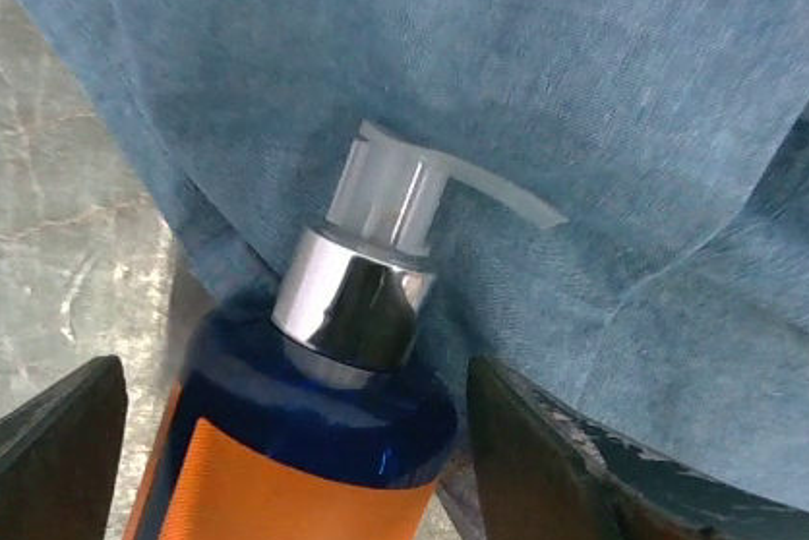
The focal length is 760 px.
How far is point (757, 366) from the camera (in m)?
0.133
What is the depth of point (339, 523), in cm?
12.6
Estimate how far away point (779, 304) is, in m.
0.114
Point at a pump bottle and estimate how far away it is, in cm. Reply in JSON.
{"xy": [306, 436], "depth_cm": 12.3}
